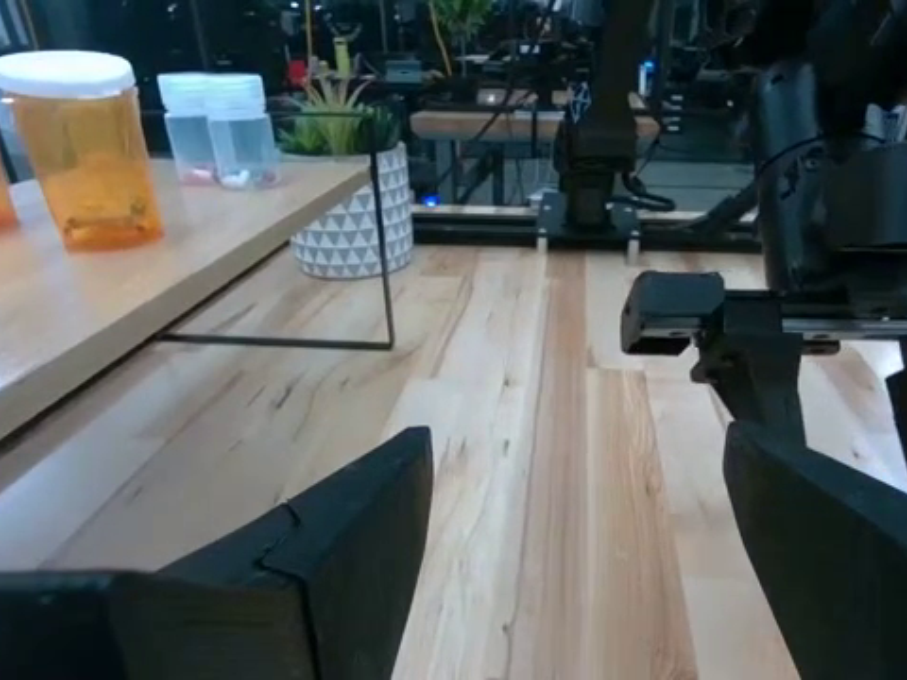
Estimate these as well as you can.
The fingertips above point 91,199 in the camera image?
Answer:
No.
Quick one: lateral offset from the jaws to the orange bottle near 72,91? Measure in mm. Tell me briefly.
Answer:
For the orange bottle near 72,91: 181 mm to the left.
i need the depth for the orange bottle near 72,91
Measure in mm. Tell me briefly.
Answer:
It's roughly 229 mm from the lens.
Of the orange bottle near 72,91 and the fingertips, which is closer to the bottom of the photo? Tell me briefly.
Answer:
The fingertips are closer to the bottom edge than the orange bottle near 72,91.
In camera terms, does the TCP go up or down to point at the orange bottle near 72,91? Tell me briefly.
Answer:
The gripper should go up.
